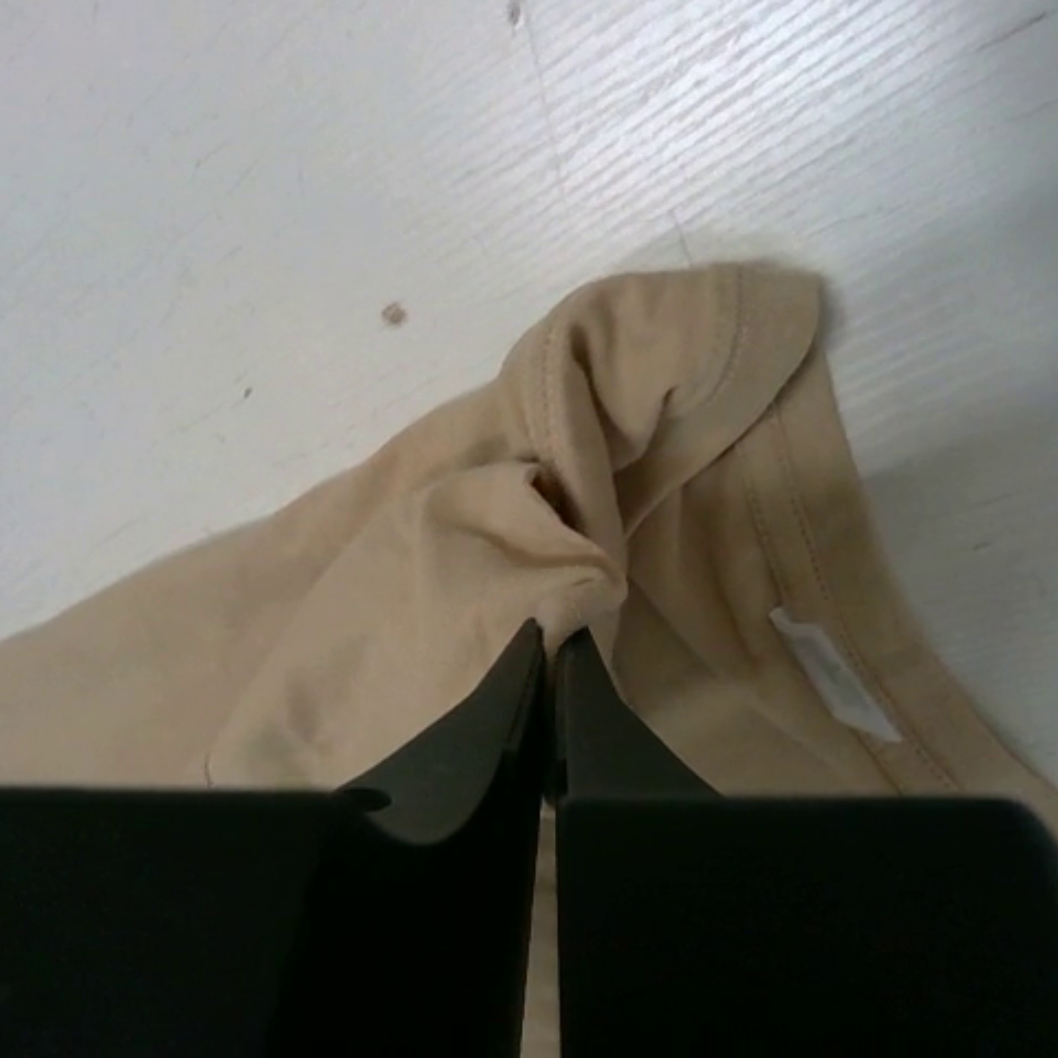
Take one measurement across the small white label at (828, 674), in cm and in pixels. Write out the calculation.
Actual span ≈ 3.9 cm
Edges: (779, 608), (876, 737)
Apparent span = √((876 - 779)² + (737 - 608)²) = 161 px
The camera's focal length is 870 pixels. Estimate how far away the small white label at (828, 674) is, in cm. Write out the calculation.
Depth = focal length × actual span / apparent span = 870 × 3.9 / 161 = 21.1 cm
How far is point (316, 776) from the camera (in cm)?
26.8
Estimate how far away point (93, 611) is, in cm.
30.1
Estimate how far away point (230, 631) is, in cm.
27.7
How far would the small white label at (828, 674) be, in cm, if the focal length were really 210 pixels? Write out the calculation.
Depth = focal length × actual span / apparent span = 210 × 3.9 / 161 = 5.1 cm
